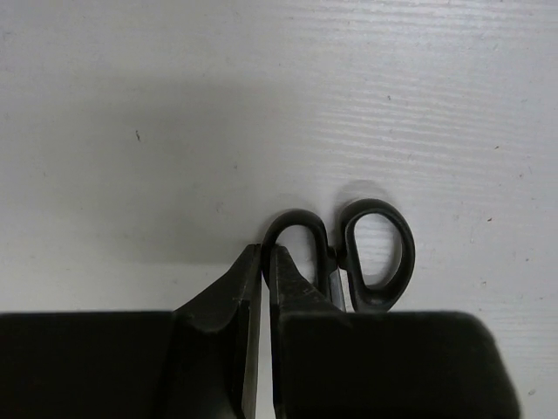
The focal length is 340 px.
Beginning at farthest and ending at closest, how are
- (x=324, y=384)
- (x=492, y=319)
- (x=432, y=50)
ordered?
(x=492, y=319) → (x=432, y=50) → (x=324, y=384)

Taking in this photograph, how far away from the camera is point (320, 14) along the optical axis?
117 mm

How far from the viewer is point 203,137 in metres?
0.133

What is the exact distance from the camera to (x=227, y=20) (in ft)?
0.385

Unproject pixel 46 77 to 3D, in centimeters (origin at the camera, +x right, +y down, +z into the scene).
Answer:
(-8.7, -5.1, 12.5)

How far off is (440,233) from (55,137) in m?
0.164

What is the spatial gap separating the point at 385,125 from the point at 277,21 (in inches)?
2.14

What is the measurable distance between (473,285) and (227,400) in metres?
0.134

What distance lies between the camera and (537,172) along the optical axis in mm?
137

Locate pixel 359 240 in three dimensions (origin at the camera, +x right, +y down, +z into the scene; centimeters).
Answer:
(3.4, 1.1, 15.0)

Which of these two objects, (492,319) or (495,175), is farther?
(492,319)

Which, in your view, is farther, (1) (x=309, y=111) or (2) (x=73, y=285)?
(2) (x=73, y=285)

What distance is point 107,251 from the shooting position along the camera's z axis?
0.152m

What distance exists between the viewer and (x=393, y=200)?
0.142 m

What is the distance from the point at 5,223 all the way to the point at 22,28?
0.080m

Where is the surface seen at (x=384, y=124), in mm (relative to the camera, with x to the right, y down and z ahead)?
(39, -34, 130)

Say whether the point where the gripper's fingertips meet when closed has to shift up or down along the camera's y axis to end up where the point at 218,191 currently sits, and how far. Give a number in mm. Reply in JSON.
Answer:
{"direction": "up", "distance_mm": 26}

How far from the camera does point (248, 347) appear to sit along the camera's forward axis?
8.6cm

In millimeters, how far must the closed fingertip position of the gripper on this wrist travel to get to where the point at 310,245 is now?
19

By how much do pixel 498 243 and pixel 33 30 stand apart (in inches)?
7.91

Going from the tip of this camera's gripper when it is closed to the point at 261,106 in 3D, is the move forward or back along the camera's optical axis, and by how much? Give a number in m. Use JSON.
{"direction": "back", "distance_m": 0.021}

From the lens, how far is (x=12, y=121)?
131 millimetres

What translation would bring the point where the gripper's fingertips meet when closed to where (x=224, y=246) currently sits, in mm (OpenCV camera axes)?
(-19, -2, 1)

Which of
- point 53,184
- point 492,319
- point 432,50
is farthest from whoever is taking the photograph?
point 492,319

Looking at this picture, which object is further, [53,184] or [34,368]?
[53,184]

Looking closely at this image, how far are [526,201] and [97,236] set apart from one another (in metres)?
0.185

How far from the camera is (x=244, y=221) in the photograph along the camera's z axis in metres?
0.146
